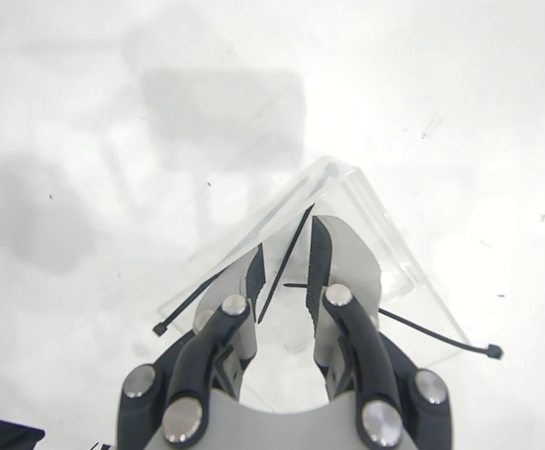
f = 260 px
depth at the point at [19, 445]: 19.8 cm
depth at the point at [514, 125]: 11.3 cm
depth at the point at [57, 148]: 12.8 cm
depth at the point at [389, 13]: 10.3 cm
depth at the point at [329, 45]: 10.7 cm
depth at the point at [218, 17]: 10.7 cm
